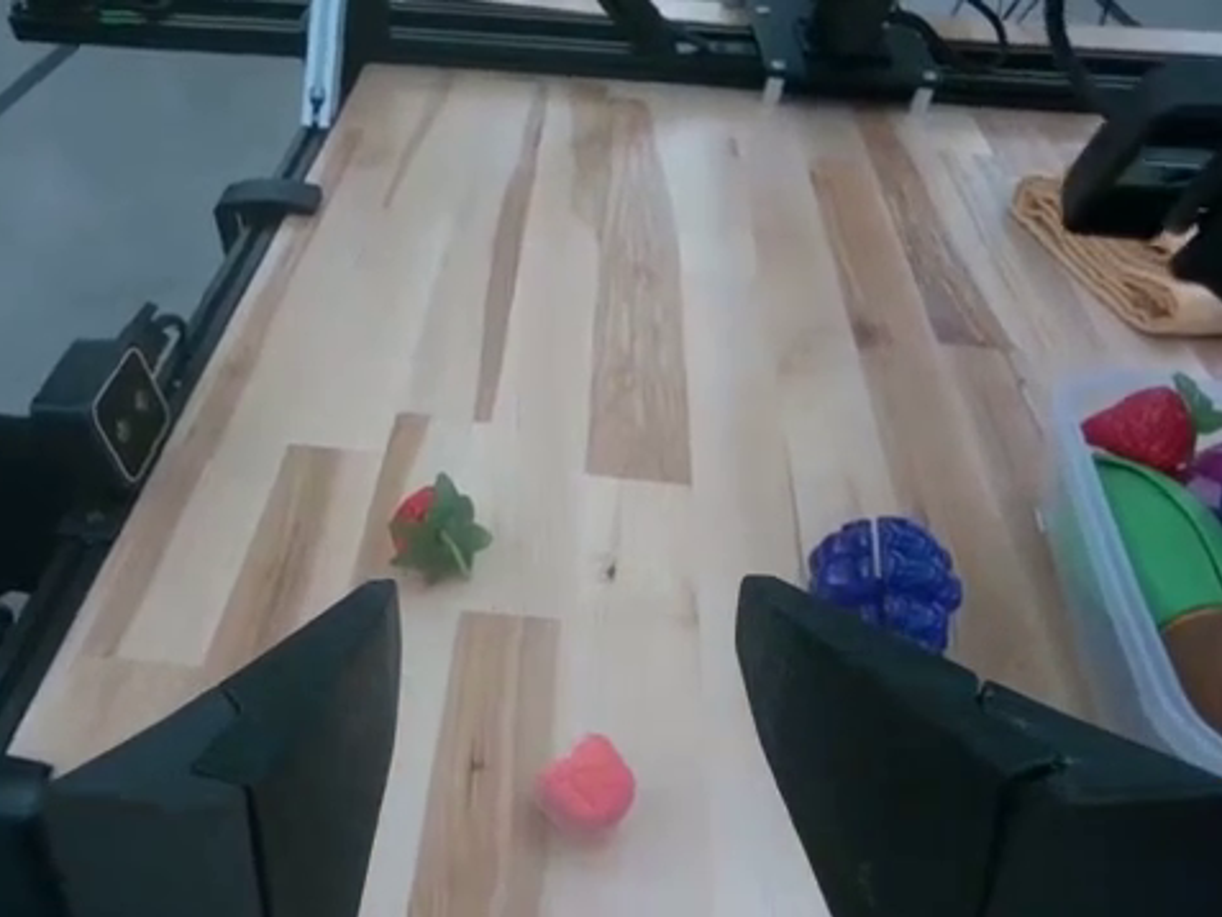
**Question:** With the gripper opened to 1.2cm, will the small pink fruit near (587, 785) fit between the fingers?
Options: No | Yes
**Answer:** No

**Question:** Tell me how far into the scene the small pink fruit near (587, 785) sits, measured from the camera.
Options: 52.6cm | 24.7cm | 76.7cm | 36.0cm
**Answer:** 24.7cm

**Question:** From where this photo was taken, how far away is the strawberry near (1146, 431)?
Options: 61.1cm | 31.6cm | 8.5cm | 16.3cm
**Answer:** 31.6cm

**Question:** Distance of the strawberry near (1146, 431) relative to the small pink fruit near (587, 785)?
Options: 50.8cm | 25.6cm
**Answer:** 25.6cm

